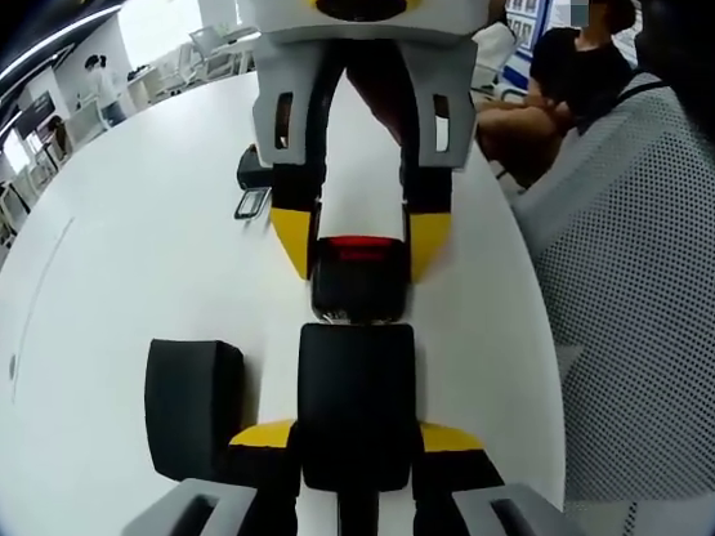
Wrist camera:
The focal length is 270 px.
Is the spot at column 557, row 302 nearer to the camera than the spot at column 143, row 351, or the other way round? the spot at column 143, row 351
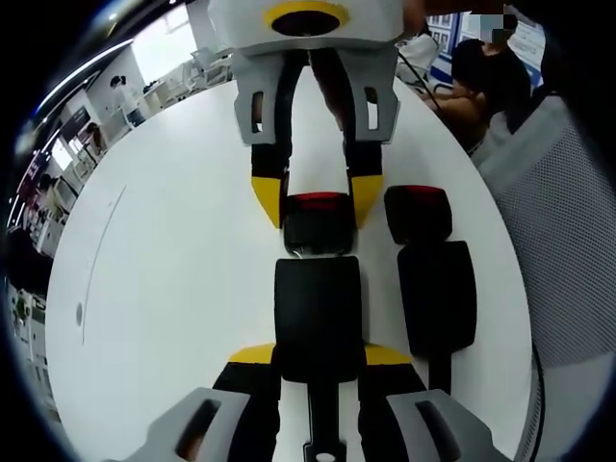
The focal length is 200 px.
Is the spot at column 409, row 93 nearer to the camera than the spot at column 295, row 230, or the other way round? the spot at column 295, row 230
